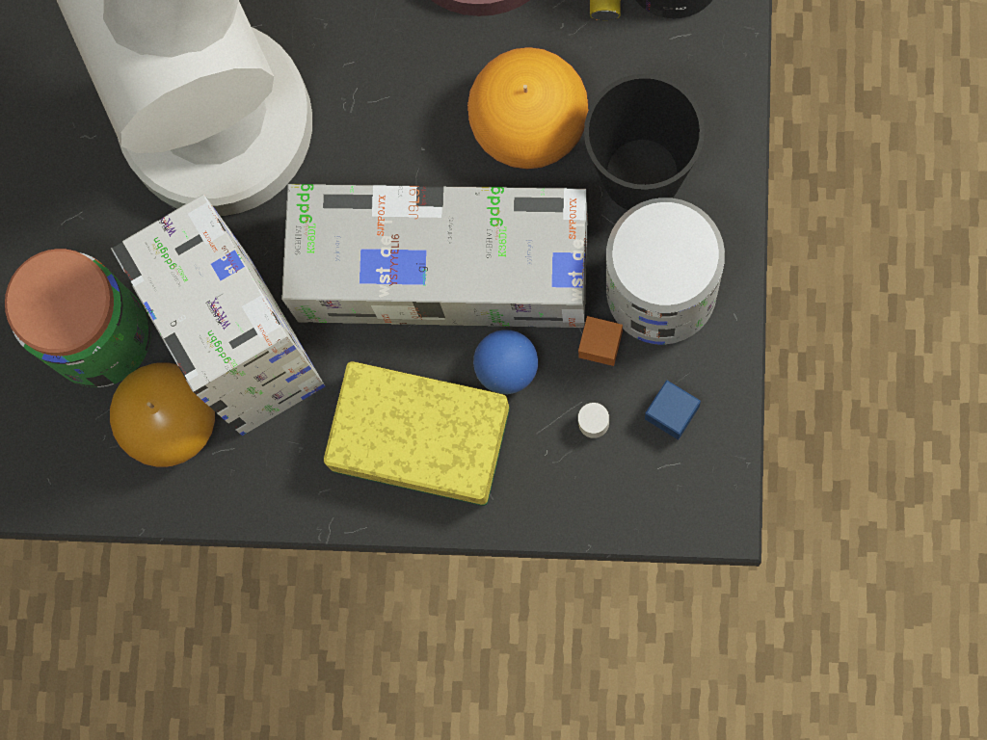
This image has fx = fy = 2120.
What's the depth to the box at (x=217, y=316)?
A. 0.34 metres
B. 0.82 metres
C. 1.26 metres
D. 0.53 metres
C.
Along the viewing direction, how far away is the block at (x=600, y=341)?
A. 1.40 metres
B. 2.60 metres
A.
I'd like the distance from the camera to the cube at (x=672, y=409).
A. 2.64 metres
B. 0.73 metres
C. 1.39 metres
C.
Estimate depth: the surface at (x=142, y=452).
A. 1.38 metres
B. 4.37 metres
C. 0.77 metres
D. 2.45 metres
A.
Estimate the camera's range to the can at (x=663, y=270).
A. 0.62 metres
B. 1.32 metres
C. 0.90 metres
B.
